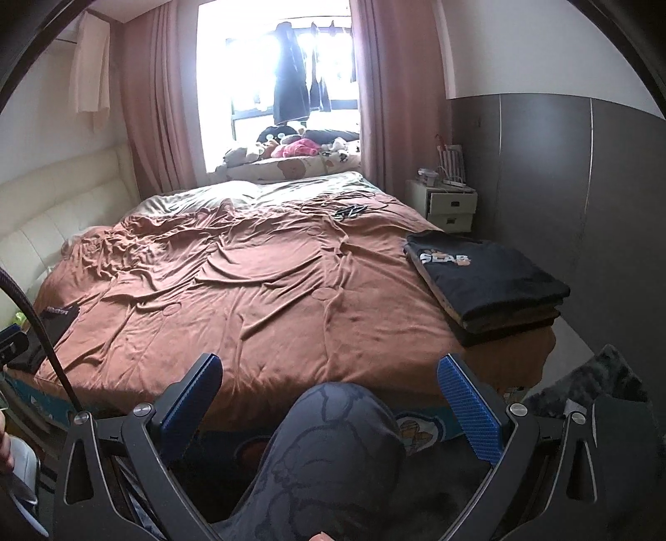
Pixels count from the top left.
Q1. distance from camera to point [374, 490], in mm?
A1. 175 mm

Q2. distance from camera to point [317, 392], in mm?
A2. 272 mm

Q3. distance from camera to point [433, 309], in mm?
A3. 436 mm

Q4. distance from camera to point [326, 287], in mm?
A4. 511 mm

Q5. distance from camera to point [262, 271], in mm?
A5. 581 mm

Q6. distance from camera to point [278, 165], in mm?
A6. 1486 mm

